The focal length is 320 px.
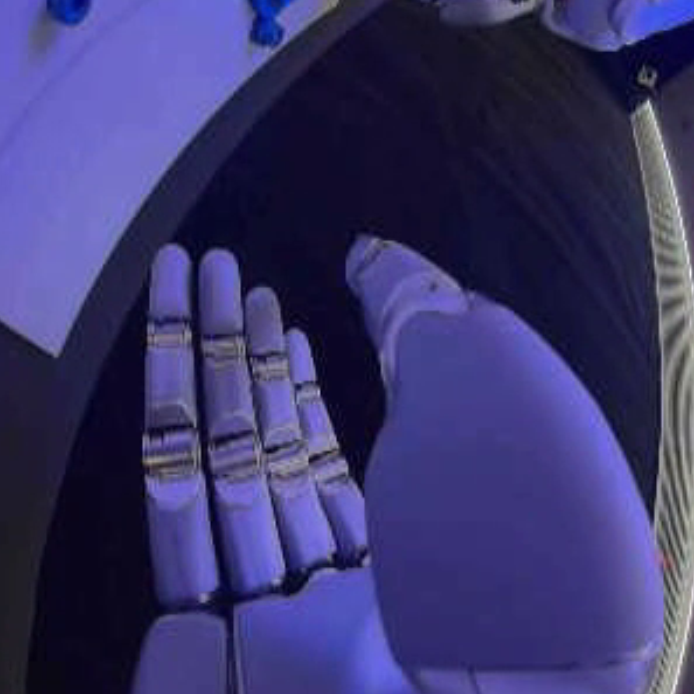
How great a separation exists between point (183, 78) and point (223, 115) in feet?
0.264

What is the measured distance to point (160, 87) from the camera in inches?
6.06

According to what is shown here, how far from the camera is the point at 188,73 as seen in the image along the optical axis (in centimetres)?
17.0

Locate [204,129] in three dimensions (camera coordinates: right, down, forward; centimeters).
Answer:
(-12.1, -14.5, 23.1)

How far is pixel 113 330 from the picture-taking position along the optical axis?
23.2cm

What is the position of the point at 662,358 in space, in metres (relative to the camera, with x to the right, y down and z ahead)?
(1.402, 0.008, 0.953)

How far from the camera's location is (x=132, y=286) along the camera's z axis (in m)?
0.237

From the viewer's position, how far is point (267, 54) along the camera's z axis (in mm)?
245

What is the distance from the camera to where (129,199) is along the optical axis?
18.0 cm

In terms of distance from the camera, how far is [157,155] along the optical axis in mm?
188

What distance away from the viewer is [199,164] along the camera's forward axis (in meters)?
0.256

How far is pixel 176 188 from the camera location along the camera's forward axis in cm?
23.8

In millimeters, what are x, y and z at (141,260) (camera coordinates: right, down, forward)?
(-173, -60, 236)
